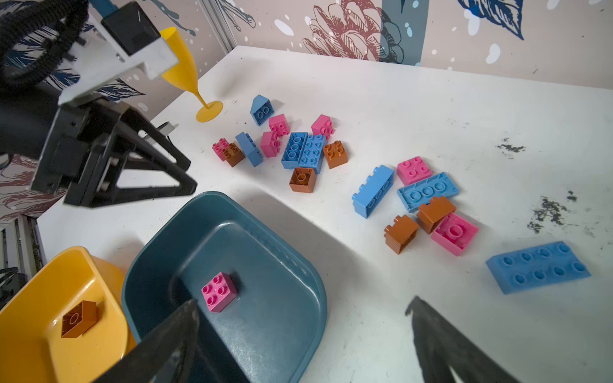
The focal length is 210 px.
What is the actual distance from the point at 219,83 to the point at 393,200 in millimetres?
574

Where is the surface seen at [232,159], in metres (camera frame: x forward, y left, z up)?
(0.411, 0.139, 0.050)

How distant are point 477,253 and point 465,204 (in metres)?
0.058

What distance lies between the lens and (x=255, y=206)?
1.160 ft

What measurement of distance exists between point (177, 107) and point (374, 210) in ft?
1.999

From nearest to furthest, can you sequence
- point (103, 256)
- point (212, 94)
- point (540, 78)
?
point (540, 78) → point (103, 256) → point (212, 94)

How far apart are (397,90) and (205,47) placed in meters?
0.657

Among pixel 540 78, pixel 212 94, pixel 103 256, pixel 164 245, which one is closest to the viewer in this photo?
pixel 164 245

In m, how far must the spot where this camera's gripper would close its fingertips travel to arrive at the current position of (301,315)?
0.179

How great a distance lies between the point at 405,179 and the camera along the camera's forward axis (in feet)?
0.957

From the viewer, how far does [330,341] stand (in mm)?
232

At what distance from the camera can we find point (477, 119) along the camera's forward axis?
0.326m

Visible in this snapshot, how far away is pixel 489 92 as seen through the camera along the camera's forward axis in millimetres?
347

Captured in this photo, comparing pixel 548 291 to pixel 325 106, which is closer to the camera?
pixel 548 291

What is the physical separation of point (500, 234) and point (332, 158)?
0.222 m

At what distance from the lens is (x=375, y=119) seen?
382mm

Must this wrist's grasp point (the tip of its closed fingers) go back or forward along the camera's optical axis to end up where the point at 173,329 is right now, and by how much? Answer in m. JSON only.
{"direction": "back", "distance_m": 0.018}

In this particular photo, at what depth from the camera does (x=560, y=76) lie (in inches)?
12.86

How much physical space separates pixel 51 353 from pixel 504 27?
813 millimetres

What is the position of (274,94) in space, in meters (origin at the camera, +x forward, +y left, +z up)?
(0.514, 0.075, 0.207)

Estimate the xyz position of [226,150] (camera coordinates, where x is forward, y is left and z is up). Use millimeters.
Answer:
(419, 153, 66)

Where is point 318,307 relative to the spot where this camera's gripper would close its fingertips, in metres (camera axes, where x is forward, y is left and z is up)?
(0.153, -0.016, -0.079)

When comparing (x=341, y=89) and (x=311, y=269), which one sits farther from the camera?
(x=341, y=89)

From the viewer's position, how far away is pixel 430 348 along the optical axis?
0.263 feet

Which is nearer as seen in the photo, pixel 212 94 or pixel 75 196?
pixel 75 196

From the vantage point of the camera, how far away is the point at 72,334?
0.298 m

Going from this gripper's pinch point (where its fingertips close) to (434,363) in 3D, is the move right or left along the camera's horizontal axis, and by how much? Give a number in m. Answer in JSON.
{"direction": "right", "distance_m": 0.049}
